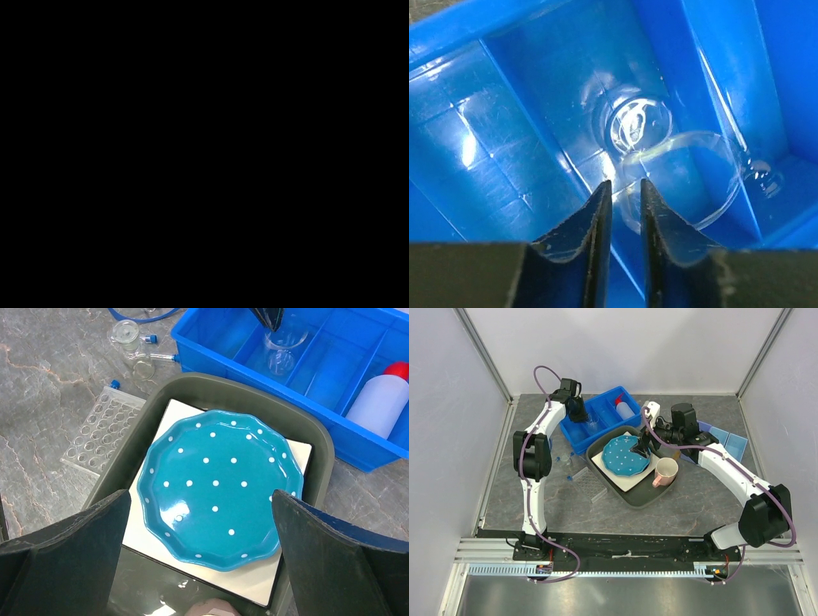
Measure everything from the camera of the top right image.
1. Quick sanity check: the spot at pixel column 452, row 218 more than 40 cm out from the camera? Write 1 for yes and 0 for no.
0
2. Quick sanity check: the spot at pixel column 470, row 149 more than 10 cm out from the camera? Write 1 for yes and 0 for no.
1
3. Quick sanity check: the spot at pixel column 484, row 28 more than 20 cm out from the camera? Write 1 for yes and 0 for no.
0
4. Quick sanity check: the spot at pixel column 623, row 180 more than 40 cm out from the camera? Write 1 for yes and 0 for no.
0
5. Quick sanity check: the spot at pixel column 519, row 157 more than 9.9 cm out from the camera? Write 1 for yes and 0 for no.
1
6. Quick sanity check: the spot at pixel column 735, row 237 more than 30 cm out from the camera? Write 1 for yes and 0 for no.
0
